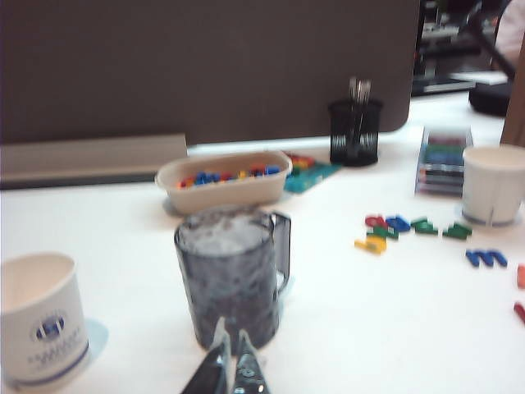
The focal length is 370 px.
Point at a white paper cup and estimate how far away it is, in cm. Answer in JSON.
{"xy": [495, 168], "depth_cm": 38.6}
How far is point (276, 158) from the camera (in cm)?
56.5
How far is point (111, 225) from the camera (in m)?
0.499
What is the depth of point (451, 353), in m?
0.279
